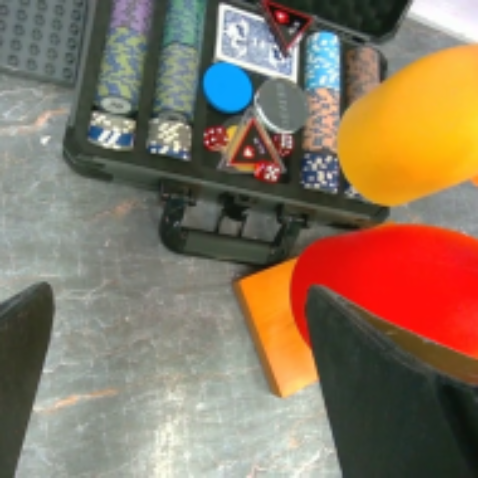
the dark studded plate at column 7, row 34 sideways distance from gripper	0.161 meters to the left
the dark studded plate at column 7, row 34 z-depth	0.392 meters
